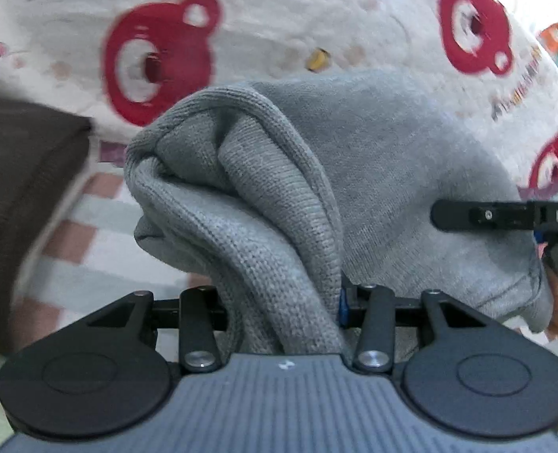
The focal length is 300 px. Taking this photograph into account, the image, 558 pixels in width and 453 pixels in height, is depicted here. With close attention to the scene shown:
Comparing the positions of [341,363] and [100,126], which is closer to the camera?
[341,363]

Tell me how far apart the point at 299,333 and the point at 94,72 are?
537 millimetres

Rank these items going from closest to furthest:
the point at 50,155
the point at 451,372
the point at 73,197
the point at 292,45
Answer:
the point at 451,372
the point at 50,155
the point at 73,197
the point at 292,45

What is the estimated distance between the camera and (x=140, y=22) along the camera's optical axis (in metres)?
0.35

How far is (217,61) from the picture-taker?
40.9 cm

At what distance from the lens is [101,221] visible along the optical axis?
1.152 feet

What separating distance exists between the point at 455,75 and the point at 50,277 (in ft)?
2.35

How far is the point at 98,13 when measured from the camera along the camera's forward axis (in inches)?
12.71

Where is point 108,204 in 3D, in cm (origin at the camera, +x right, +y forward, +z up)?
(-24.8, 37.8, 2.8)

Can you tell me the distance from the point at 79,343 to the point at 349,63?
502mm

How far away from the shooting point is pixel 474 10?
14.37 inches

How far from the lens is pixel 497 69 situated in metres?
0.43

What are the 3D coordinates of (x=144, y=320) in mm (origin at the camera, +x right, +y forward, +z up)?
(-39, 77, -28)

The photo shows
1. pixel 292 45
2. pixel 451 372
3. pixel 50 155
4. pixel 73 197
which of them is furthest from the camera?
pixel 292 45

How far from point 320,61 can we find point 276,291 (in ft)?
1.47

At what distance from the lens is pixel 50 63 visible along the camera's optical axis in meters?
0.36

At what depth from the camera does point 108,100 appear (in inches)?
16.61

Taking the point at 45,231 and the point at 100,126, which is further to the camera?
the point at 100,126

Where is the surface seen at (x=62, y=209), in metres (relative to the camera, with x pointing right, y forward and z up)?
(-0.277, 0.303, 0.016)

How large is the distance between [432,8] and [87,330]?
2.004 ft

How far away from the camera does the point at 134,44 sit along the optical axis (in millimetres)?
372

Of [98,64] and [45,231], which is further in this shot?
[98,64]

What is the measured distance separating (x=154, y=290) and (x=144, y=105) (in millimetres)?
321
